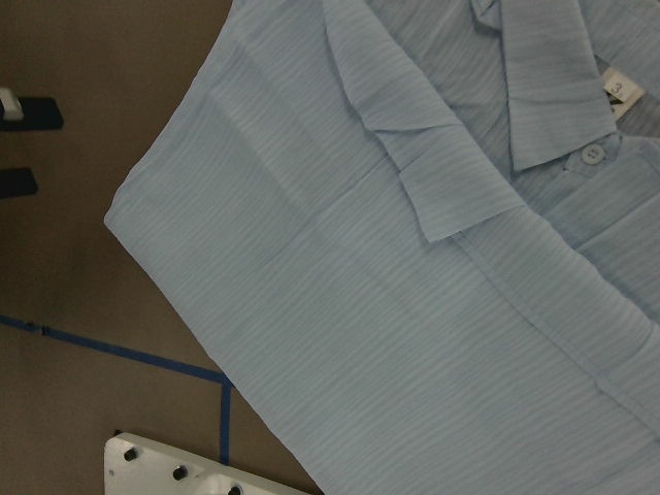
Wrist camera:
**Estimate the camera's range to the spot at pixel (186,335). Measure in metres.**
0.433 metres

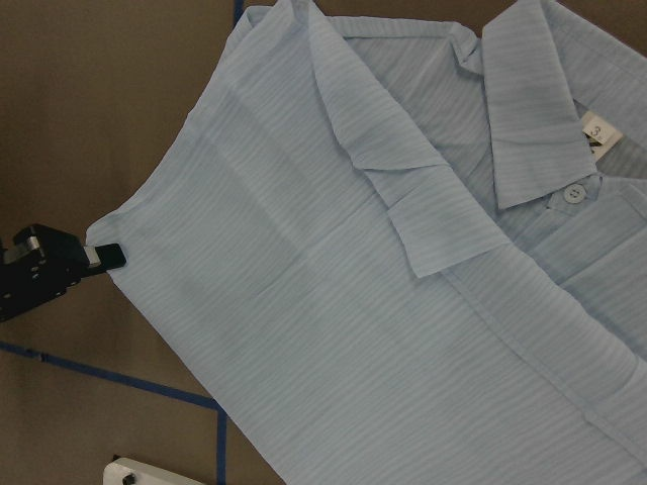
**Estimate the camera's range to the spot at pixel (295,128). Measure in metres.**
0.368 metres

